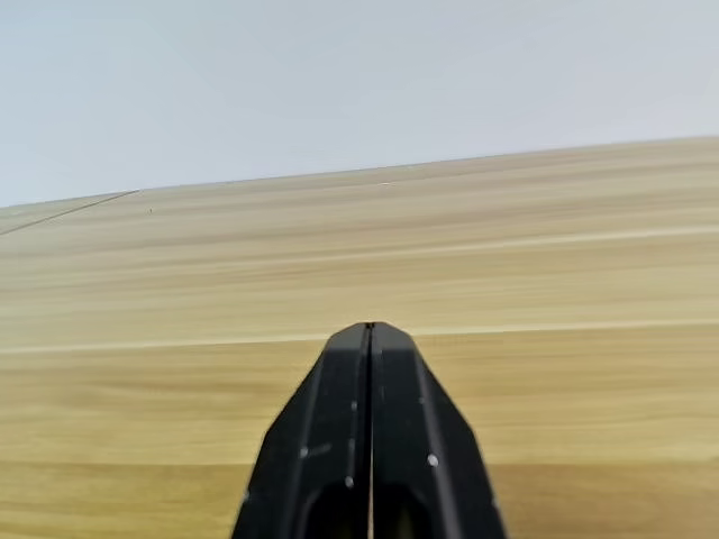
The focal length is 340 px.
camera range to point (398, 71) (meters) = 0.474
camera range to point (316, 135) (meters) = 0.520
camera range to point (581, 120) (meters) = 0.490
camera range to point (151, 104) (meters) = 0.506
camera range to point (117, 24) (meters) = 0.457
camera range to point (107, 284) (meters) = 0.280
